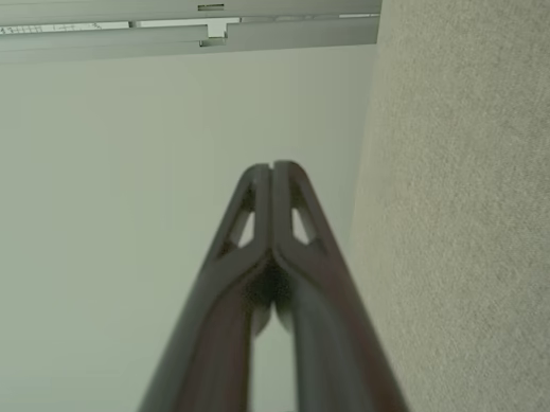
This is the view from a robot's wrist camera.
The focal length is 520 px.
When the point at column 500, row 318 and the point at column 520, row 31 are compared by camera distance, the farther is the point at column 500, row 318.
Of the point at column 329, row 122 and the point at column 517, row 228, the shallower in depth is the point at column 517, row 228.
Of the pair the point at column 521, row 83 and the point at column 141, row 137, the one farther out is the point at column 141, row 137.
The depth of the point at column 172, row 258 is 84.6 centimeters.
